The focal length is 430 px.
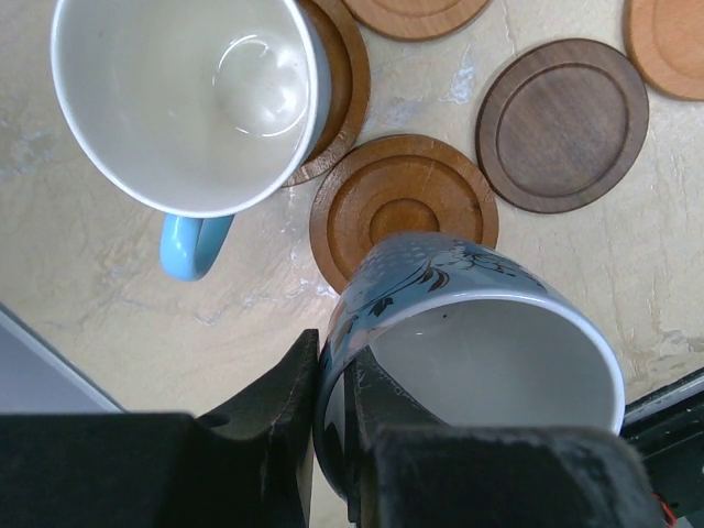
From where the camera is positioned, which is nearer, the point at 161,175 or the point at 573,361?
the point at 573,361

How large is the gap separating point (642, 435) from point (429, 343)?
0.225m

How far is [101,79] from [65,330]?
0.744 feet

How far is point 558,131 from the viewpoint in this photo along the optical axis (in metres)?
0.228

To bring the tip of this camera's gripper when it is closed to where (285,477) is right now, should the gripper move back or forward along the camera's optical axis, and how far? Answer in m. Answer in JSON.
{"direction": "back", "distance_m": 0.089}

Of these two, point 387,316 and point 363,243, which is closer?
point 387,316

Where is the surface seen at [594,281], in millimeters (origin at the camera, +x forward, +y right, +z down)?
(266, 148, 8)

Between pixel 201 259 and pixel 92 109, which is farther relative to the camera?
pixel 201 259

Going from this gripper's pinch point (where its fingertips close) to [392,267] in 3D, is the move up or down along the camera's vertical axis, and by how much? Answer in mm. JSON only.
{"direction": "up", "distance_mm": 25}

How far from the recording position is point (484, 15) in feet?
0.703

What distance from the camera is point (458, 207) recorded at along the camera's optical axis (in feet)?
0.800

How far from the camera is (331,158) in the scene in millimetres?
236

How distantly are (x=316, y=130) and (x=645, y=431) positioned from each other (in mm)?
318

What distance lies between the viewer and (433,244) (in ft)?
0.490

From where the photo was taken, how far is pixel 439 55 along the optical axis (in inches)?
8.74

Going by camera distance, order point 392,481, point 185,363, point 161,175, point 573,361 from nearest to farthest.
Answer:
point 392,481
point 573,361
point 161,175
point 185,363

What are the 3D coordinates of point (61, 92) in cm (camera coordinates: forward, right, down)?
(13.0, -9.1, -5.4)

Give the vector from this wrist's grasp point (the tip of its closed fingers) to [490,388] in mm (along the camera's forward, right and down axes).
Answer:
(17, 59, 22)

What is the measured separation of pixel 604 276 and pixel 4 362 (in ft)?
1.413

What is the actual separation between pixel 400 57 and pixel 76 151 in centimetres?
19.6

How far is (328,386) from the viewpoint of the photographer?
0.107 m

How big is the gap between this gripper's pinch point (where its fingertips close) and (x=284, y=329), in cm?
14.9

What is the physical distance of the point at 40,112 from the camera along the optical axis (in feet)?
0.799

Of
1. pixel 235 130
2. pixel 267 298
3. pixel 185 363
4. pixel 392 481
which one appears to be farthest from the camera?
pixel 185 363

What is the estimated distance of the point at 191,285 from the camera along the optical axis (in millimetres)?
281

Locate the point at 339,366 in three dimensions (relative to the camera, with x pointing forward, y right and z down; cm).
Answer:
(10.6, -0.5, 2.5)

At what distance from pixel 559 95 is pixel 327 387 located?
0.658ft
